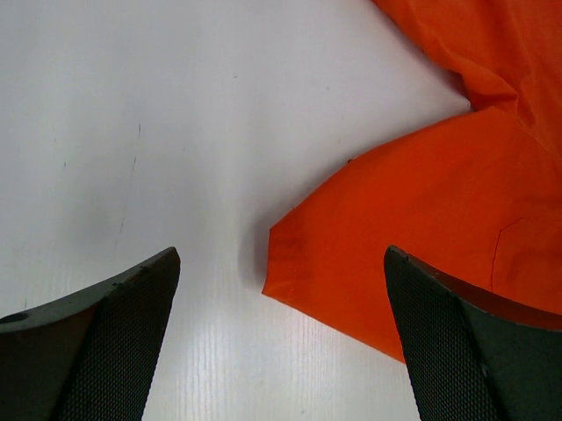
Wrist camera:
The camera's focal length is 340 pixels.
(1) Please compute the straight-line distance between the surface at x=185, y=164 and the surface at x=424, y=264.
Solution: 19.8 cm
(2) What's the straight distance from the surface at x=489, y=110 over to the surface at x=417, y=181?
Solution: 10.7 cm
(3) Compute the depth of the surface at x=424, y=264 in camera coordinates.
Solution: 11.9 cm
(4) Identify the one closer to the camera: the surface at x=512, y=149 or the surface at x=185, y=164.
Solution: the surface at x=185, y=164
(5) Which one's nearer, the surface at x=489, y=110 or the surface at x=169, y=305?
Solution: the surface at x=169, y=305
